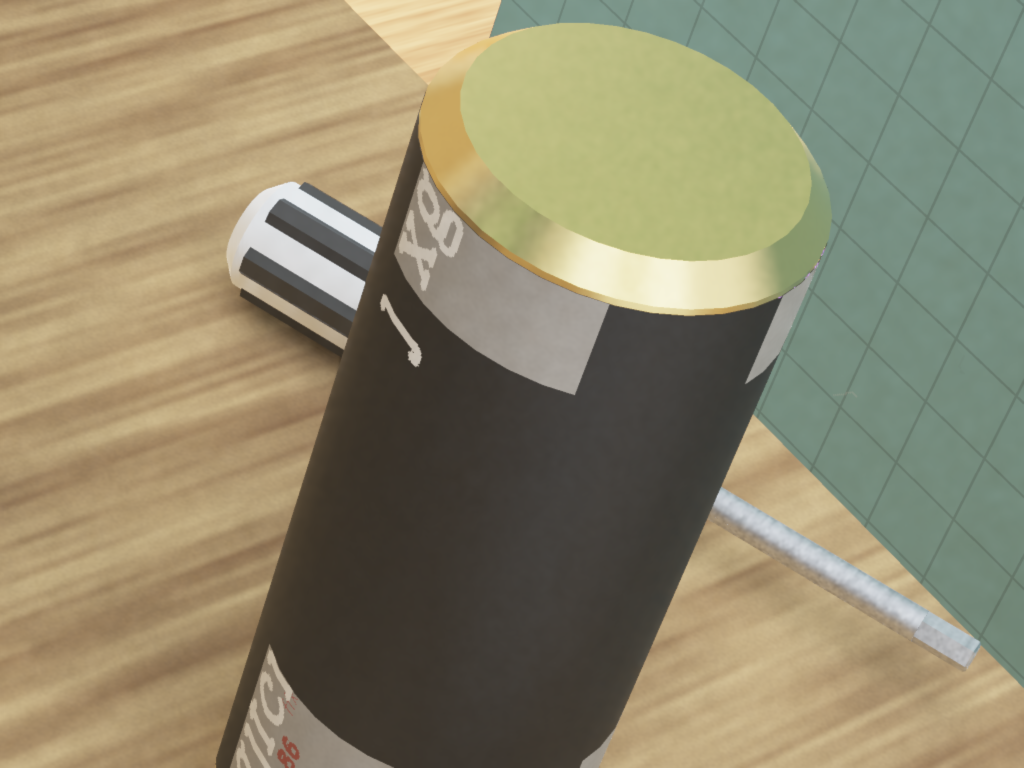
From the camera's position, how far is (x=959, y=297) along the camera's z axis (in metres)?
0.941

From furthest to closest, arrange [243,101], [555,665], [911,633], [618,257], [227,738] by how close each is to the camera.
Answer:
[243,101], [911,633], [227,738], [555,665], [618,257]

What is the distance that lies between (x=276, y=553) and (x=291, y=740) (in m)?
0.076

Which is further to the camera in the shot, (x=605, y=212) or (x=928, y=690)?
(x=928, y=690)

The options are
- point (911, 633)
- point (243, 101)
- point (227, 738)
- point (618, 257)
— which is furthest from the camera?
point (243, 101)

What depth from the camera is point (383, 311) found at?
402mm

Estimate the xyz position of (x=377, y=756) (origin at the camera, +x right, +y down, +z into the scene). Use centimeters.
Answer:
(-1.8, 5.0, 43.4)

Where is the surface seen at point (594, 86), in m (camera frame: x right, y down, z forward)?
(0.010, -0.037, 0.400)

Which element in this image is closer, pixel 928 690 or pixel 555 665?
pixel 555 665

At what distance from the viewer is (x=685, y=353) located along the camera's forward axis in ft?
1.261

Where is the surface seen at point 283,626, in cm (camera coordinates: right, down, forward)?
(-3.1, 3.3, 44.0)

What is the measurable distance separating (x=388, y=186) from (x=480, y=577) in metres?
0.193

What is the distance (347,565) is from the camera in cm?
42.1

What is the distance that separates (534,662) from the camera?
1.377 ft

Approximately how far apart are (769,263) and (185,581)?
15.3 cm

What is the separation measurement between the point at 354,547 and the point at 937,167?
54.1 centimetres

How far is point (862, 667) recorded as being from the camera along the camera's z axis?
0.532m

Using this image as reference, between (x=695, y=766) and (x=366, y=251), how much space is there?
10.5cm

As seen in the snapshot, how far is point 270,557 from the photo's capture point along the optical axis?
0.515 meters

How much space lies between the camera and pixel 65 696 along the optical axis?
1.583 feet

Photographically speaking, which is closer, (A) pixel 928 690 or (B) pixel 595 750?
(B) pixel 595 750

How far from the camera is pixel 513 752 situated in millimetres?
432

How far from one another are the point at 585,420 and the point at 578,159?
0.104 feet
